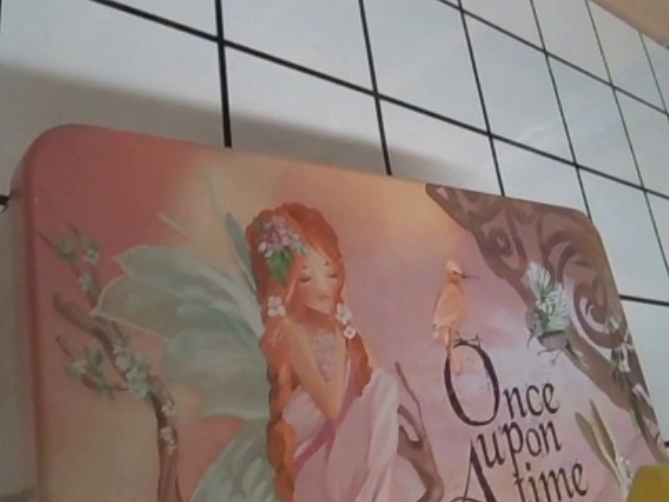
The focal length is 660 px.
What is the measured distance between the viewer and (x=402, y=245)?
21.2 cm

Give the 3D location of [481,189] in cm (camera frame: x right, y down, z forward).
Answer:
(8.9, -3.7, 40.7)

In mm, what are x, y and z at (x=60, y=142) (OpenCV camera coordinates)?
(-63, -25, 149)

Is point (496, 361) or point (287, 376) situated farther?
point (496, 361)

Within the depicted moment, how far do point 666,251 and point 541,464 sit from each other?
0.388m

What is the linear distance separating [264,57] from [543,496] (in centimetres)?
23.0

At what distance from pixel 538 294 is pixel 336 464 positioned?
0.393ft

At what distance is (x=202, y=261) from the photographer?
160 millimetres

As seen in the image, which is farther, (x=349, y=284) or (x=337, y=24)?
(x=337, y=24)

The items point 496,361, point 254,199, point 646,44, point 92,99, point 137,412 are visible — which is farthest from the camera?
point 646,44

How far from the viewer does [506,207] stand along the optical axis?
0.843 feet

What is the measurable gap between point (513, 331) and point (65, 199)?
0.157 meters

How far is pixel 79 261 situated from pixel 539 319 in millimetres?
170

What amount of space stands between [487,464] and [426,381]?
33 millimetres

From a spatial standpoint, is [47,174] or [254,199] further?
[254,199]

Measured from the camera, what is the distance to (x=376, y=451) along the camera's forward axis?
0.580 ft

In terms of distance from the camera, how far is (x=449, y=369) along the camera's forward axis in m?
0.208

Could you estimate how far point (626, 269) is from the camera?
49.1cm

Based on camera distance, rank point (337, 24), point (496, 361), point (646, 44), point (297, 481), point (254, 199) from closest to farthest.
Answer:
point (297, 481)
point (254, 199)
point (496, 361)
point (337, 24)
point (646, 44)

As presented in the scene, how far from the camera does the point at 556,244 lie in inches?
10.65

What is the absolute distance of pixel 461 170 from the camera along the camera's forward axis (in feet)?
1.314

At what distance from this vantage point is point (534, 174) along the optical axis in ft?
1.491

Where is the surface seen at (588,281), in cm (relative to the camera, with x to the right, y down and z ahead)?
(10.4, 1.2, 27.7)
